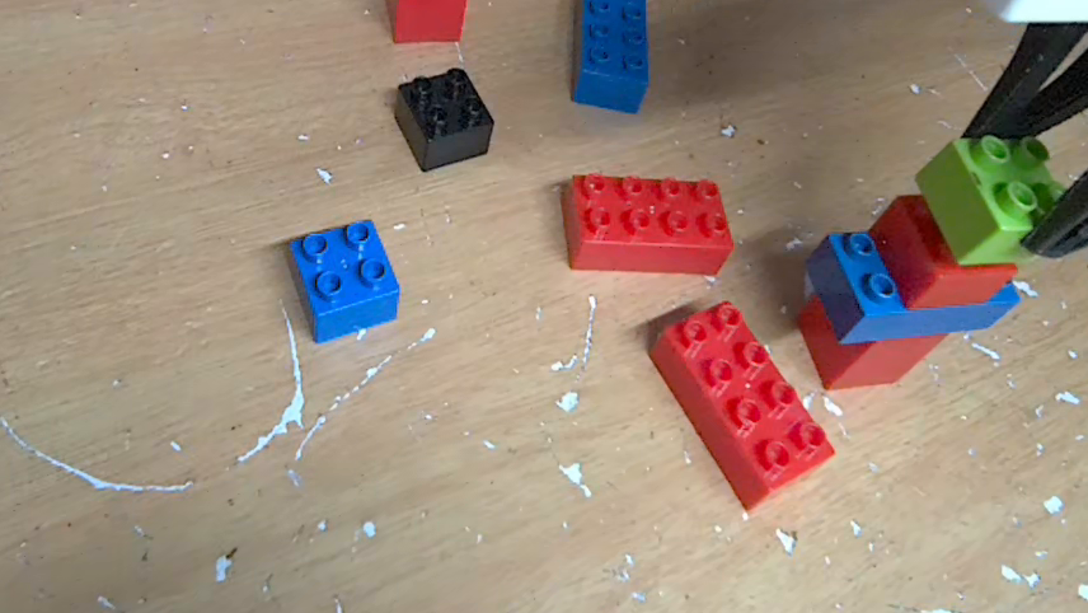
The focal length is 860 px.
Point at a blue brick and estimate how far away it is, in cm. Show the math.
Pixel: (340, 261)
Edges: (332, 229), (361, 330)
Apparent size = √((361 - 332)² + (330 - 229)²) = 105 px
Real size ≈ 3.6 cm
Distance = focal length × real size / apparent size = 860 × 3.6 / 105 = 29.5 cm
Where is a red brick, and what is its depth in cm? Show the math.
Pixel: (636, 224)
Edges: (565, 221), (729, 227)
Apparent size = √((729 - 565)² + (227 - 221)²) = 164 px
Real size ≈ 6.7 cm
Distance = focal length × real size / apparent size = 860 × 6.7 / 164 = 35.1 cm
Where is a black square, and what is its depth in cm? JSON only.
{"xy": [441, 113], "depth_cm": 35.3}
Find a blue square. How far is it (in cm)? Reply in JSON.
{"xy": [857, 293], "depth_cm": 28.9}
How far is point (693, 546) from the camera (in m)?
0.291
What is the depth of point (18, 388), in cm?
28.4
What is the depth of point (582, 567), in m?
0.281
